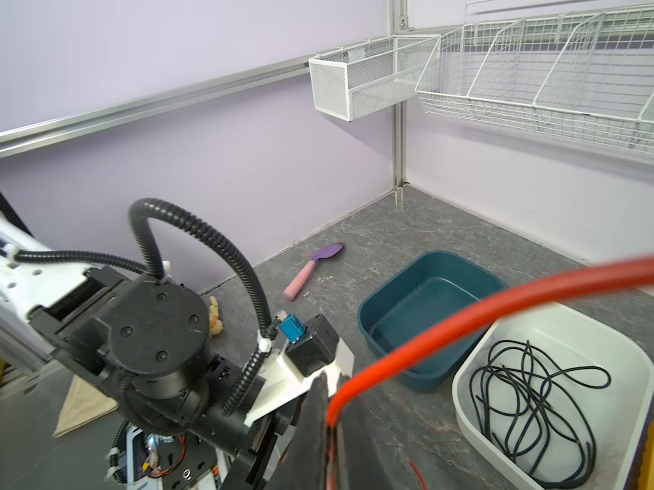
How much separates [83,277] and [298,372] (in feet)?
0.632

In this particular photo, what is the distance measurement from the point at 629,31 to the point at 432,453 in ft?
2.039

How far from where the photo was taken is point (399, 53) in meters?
0.692

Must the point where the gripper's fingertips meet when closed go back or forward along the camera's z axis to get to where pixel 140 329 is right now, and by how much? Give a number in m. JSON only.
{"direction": "forward", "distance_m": 0.086}

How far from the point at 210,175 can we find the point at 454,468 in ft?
2.102

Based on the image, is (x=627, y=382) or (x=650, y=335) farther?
(x=650, y=335)

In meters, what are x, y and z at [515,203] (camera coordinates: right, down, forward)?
(0.451, -0.094, 0.649)

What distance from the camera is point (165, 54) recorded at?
484 mm

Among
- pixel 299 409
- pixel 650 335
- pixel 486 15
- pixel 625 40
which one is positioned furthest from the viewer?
pixel 486 15

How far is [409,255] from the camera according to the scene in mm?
650

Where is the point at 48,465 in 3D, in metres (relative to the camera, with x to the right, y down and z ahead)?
(-0.430, 0.317, 0.439)

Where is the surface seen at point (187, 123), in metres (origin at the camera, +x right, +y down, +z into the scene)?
(-0.279, -0.229, 0.546)

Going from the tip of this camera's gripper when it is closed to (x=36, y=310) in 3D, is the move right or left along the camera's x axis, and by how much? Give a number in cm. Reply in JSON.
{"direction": "left", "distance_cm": 22.3}

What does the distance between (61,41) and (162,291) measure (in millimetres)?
485

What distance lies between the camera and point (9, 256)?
0.744 ft

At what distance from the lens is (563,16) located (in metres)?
0.429

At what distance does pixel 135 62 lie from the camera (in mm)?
468

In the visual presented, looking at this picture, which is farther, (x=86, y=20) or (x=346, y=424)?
(x=86, y=20)

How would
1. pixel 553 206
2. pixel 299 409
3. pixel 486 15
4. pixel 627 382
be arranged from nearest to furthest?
pixel 299 409
pixel 627 382
pixel 486 15
pixel 553 206

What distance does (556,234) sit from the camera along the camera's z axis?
1.973 feet

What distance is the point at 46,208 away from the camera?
489mm

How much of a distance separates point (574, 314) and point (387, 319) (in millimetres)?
281

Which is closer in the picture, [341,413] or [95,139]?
[341,413]

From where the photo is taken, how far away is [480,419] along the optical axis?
385 mm

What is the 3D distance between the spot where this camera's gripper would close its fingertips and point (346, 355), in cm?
11.9

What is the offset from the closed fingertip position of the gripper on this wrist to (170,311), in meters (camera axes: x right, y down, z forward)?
(-0.108, -0.004, 0.097)

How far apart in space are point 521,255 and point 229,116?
2.257ft
